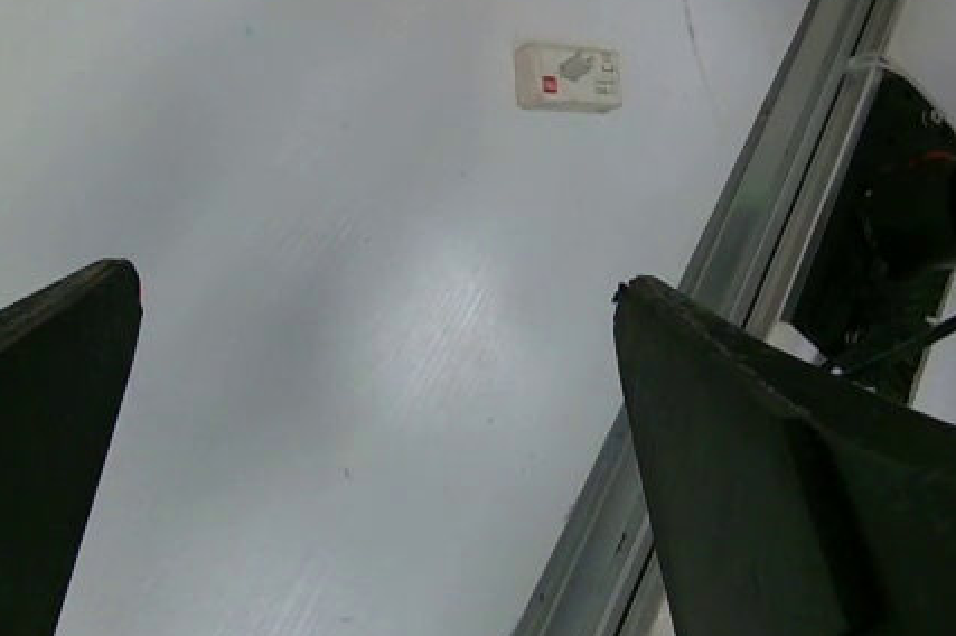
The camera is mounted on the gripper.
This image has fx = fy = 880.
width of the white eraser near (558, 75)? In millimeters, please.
32 mm
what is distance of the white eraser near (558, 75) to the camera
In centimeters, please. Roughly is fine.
44 cm
